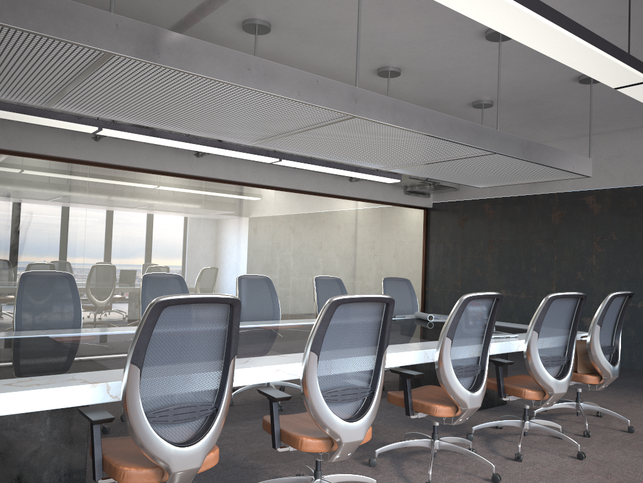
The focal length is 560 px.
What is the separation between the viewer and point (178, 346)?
2294 mm

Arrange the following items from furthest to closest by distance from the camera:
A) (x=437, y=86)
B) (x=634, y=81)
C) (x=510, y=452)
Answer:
(x=437, y=86) > (x=510, y=452) > (x=634, y=81)

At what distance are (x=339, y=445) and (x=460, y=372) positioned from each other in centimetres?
108

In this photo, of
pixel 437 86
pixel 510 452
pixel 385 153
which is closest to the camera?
pixel 510 452

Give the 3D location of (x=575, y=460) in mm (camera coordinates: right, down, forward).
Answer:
(1767, 1518, 3874)

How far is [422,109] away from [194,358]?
8.71 feet

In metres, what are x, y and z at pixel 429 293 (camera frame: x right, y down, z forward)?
(2.06, 0.98, 10.58)

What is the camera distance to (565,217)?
857 cm

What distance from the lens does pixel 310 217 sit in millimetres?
8982

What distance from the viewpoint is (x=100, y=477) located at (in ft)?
7.55

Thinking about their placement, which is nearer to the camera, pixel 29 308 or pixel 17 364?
pixel 17 364

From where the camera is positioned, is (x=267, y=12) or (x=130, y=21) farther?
(x=267, y=12)

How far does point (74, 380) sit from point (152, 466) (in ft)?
1.72

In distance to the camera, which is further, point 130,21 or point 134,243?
point 134,243

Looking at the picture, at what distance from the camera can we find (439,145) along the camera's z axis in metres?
4.64

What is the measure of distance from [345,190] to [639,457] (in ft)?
20.1

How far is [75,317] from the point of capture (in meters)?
4.38

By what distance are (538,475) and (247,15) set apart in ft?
13.4

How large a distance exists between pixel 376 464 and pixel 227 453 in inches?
39.3

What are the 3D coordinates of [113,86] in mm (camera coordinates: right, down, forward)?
(-1246, -929, 3342)

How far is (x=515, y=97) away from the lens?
6.60 meters

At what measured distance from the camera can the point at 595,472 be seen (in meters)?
3.64

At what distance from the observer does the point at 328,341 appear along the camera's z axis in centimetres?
270
